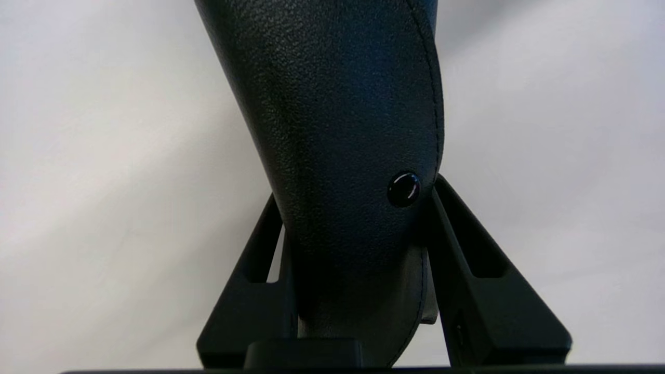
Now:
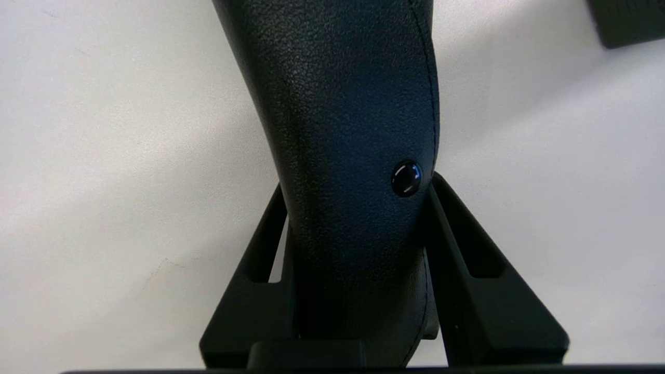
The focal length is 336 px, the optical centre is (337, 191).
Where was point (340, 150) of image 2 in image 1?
moved
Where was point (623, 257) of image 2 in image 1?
[574, 169]
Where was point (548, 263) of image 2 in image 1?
[501, 184]
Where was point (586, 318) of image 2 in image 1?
[545, 234]
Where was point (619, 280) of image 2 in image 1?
[572, 193]
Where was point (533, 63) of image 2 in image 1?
out of view
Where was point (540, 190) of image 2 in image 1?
[483, 111]
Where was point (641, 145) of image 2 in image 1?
[577, 54]
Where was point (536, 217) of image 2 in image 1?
[484, 140]
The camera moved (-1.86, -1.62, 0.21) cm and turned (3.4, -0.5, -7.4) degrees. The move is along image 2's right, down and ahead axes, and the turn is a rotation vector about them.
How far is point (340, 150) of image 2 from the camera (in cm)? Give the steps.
Match in image 1: it moved, so can't triangulate
Depth by eye ≈ 7.9 cm
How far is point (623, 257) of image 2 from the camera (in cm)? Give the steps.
Match in image 1: (574, 169)
Lens distortion: small
With the camera's turn undone = (574, 169) rotated by (-3.4, 0.5, 7.4) degrees = (578, 220)
Parallax in x = 578 - 623 = -45 px
Pixels from centre = 578 - 337 = 241 px
Depth = (focal length × move right - pixels from centre × move ahead) / parallax = (336 × (-1.86) - 241 × 0.21) / (-45) = (-624.96 - 50.61) / (-45) = -675.57 / (-45) = 15.0 cm
